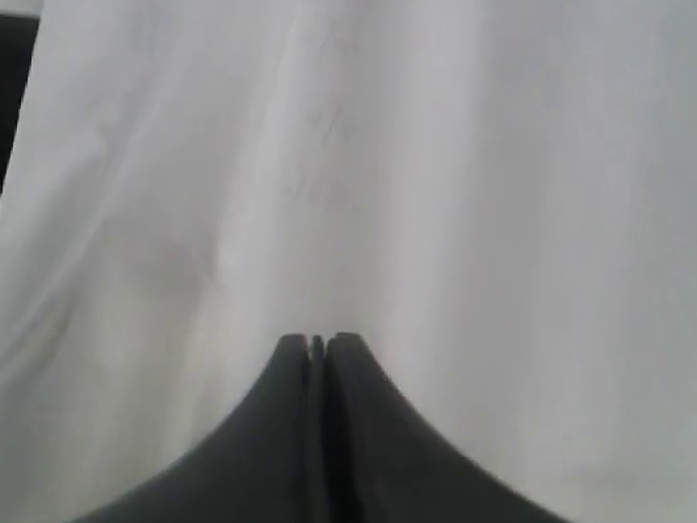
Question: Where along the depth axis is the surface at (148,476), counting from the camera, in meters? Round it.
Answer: 0.65 m.

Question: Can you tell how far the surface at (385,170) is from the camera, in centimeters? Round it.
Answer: 62 cm.

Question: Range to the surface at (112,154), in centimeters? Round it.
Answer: 58 cm.

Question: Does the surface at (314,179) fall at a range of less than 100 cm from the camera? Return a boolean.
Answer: True

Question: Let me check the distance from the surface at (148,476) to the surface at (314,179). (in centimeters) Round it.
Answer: 34 cm.

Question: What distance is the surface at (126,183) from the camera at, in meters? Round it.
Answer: 0.58 m.

